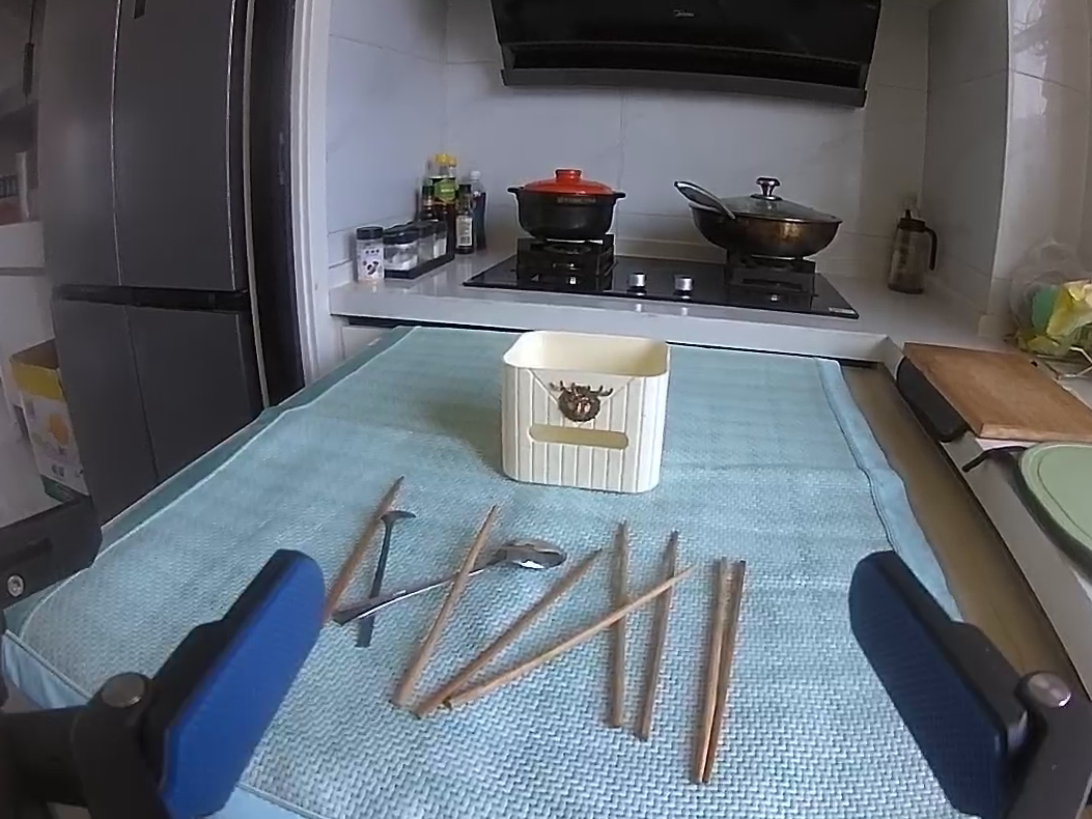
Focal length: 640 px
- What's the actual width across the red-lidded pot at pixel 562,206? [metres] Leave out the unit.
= 0.207
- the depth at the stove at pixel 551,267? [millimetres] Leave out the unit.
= 1332
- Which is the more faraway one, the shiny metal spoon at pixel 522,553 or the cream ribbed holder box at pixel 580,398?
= cream ribbed holder box
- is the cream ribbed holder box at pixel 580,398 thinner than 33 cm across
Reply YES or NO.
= YES
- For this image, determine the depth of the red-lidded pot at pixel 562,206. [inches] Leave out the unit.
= 50.9
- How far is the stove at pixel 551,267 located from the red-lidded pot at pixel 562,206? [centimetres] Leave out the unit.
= 13.2
